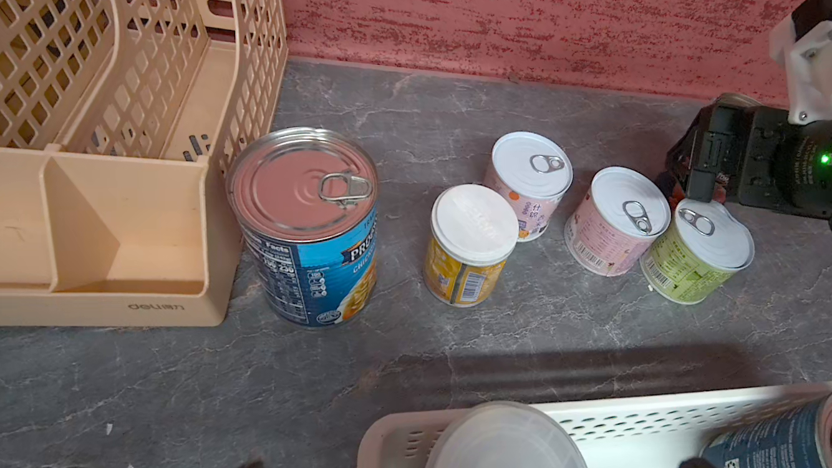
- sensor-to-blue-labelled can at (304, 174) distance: 26.1cm
